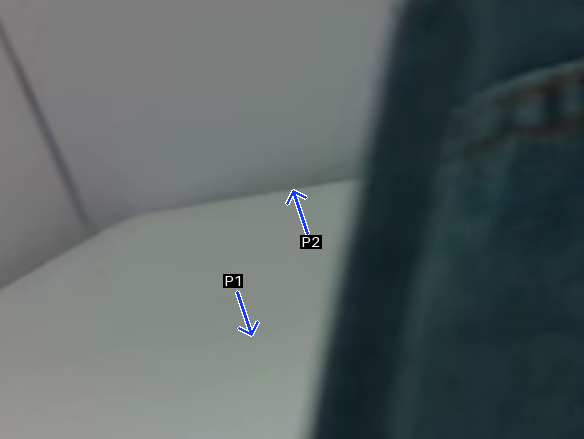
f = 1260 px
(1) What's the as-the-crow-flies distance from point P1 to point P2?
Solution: 30.7 cm.
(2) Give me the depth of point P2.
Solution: 97.3 cm.
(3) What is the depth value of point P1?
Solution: 67.8 cm.
